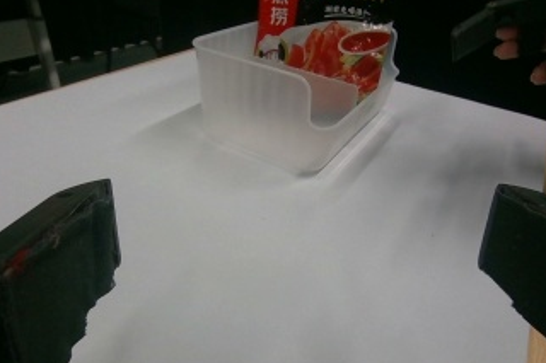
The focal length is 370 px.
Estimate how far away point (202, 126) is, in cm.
39.6
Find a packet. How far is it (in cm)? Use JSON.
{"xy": [326, 17], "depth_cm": 38.6}
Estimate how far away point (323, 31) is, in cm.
39.0
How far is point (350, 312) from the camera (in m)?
0.221
